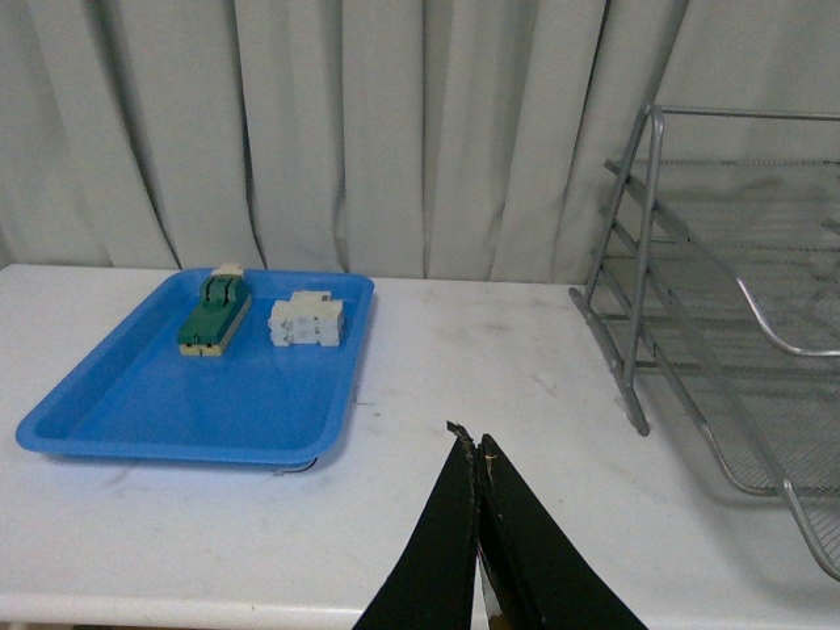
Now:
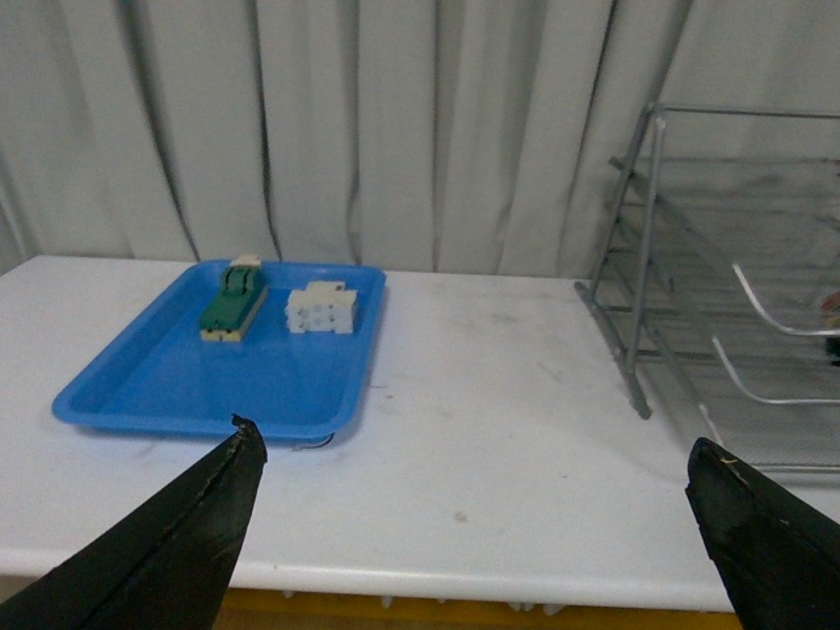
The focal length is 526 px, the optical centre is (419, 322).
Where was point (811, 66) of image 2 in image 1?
[813, 65]
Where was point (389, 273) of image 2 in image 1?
[377, 281]
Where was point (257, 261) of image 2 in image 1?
[240, 270]
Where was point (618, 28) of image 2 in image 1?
[613, 26]
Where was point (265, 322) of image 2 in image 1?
[248, 334]
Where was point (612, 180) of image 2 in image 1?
[607, 184]
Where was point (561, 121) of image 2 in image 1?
[554, 123]
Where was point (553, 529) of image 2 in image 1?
hidden
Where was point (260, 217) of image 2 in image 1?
[243, 223]
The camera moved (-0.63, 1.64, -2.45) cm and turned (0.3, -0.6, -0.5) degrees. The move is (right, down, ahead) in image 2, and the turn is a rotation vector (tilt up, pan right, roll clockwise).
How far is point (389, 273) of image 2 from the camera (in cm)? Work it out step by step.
Same point in image 1: (377, 281)
Lens distortion: small
Without the rotation = (377, 281) rotated by (-0.3, 0.6, 0.5) degrees = (383, 283)
Disparity in y = 283 - 273 = 10 px
Pixels from centre = 283 - 322 = -39 px
Depth = (focal length · move down - pixels from centre · move ahead) / disparity = (526 · 1.64 - (-39) · (-2.45)) / 10 = (862.64 - 95.55) / 10 = 767.09 / 10 = 76.7 cm
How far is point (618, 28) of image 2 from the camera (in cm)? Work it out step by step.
Same point in image 1: (613, 26)
Lens distortion: small
Without the rotation = (613, 26) rotated by (-0.3, 0.6, 0.5) degrees = (621, 30)
Disparity in x = 621 - 618 = 3 px, too small to triangulate
Depth by eye ≈ 56.6 cm
